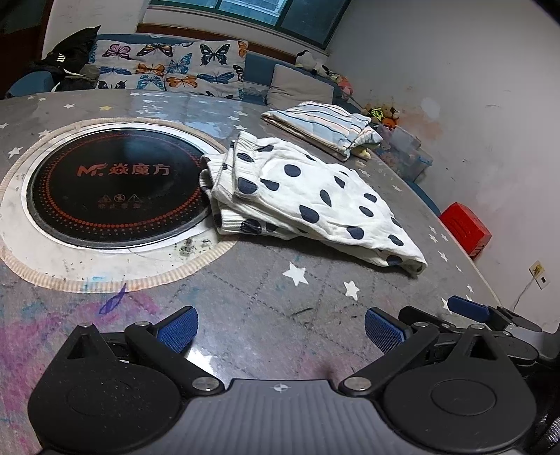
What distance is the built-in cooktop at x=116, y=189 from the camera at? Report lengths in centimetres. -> Around 21.7 cm.
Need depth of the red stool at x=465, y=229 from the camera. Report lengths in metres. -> It's roughly 1.187 m from the lens.
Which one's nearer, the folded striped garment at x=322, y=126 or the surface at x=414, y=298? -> The surface at x=414, y=298 sits closer.
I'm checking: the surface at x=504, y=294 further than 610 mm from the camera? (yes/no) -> Yes.
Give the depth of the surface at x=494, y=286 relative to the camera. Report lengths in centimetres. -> It's about 128.8 cm away.
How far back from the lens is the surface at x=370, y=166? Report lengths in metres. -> Somewhere near 0.563 m.
